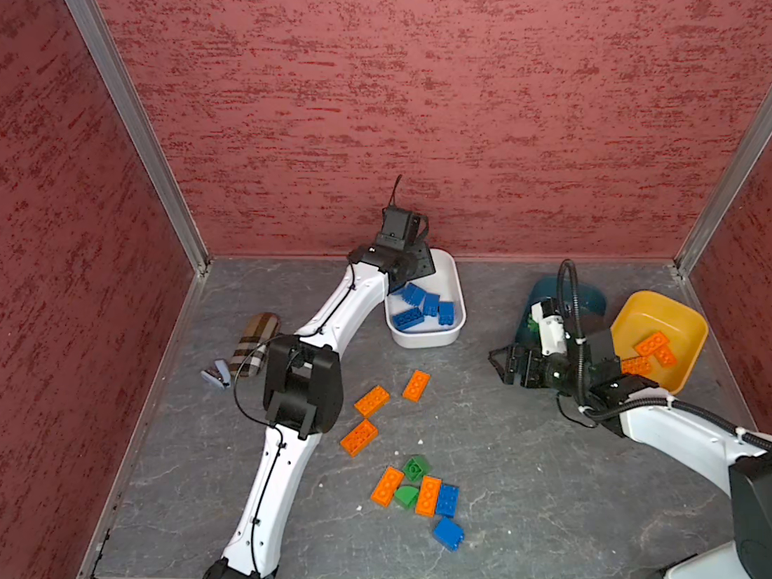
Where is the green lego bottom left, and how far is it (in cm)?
(406, 495), 85.5 cm
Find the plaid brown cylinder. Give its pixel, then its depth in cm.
(265, 327), 106.9 cm
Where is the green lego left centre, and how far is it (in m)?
(416, 467), 0.887 m
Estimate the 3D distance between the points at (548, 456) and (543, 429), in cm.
5.3
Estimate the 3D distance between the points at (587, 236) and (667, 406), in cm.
68.1
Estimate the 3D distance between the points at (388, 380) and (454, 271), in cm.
28.9
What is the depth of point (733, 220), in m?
1.093
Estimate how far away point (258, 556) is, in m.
0.660
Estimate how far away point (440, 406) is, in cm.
99.3
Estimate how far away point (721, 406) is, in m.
1.007
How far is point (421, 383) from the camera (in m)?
1.018
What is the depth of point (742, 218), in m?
1.061
